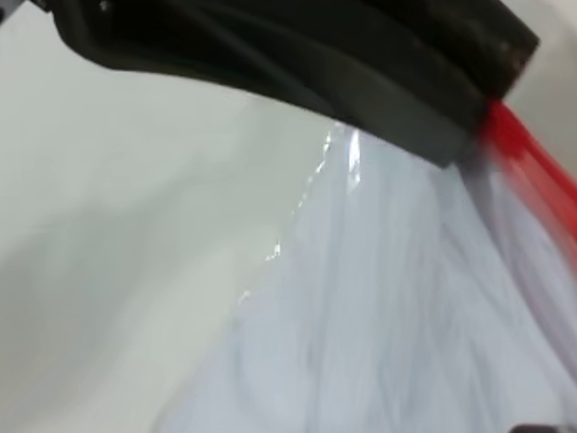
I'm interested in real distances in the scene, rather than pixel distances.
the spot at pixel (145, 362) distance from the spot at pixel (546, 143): 19cm.
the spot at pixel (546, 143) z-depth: 35cm.
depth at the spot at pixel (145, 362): 44cm.
